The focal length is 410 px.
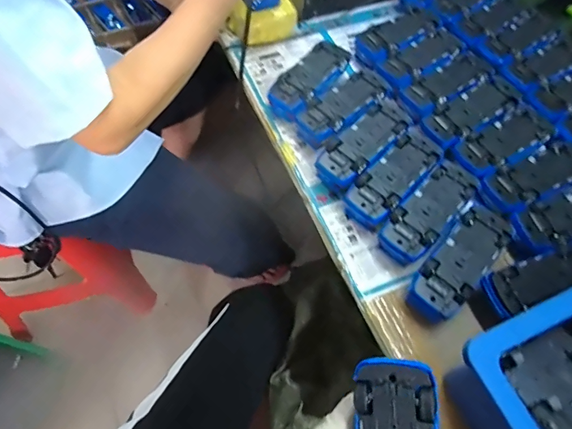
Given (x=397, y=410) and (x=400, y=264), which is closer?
(x=397, y=410)

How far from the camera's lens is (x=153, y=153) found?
2.319 ft

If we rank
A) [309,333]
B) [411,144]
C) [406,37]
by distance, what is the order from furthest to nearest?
[309,333] → [406,37] → [411,144]

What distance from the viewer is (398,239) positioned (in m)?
0.43

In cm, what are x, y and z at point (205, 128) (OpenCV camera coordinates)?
(-21.6, -23.2, 108.8)

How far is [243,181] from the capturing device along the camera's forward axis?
3.578 feet

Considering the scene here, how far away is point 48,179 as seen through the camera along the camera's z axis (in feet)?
1.98

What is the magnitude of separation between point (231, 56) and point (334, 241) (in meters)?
0.33

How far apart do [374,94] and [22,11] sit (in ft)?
1.24

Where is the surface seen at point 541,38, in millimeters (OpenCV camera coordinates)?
(363, -251, 592)

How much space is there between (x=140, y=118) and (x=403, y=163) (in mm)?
305

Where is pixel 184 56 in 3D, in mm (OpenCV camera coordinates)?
(-115, -179, 459)

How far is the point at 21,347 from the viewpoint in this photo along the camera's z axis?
104.2 cm

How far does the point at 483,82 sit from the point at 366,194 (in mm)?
241

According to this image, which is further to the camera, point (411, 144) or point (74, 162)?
point (74, 162)

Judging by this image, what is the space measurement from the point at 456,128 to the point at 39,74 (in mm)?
454

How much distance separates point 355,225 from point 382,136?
0.11 m

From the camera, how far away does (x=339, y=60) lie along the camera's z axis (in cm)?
54.8

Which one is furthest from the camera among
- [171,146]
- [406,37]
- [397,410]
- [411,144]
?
[171,146]

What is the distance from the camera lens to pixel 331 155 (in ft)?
1.56

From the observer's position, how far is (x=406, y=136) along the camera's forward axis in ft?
1.60

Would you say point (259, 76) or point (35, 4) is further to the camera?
point (259, 76)

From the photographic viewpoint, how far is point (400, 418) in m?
0.27
